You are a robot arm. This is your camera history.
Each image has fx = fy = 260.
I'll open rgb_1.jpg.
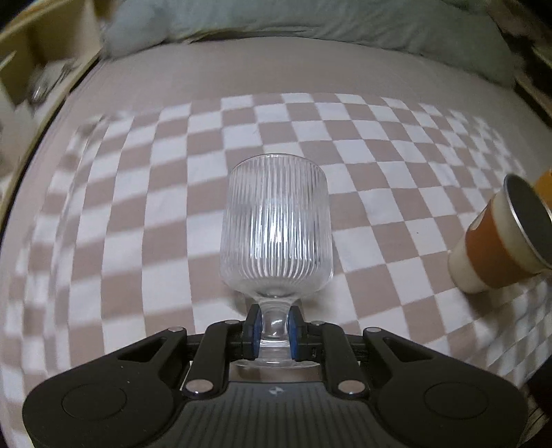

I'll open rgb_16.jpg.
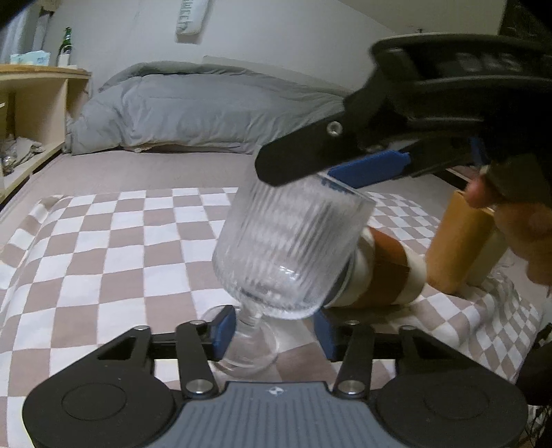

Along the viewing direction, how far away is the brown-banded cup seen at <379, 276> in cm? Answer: 19 centimeters
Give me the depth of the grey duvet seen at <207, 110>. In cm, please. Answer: 83 centimeters
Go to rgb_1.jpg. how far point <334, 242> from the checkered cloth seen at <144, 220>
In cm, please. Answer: 17 centimeters
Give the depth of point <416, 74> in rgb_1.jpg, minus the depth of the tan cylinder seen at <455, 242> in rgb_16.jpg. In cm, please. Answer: 33 centimeters
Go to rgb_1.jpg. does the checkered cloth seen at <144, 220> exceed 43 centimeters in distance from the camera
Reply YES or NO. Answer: NO
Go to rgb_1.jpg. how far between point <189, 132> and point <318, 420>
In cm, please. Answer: 29 centimeters
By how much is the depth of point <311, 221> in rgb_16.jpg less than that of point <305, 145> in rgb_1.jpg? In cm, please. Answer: 15 centimeters
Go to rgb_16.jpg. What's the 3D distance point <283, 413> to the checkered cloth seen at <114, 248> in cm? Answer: 25 centimeters
